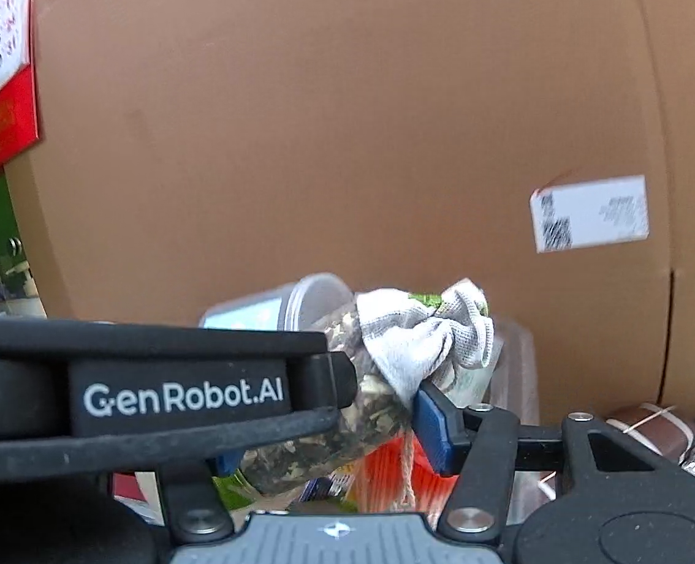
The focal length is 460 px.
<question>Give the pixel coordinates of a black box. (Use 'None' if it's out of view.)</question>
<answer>None</answer>
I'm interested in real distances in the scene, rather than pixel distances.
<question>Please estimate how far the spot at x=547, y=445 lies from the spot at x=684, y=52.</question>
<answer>9.5 inches</answer>
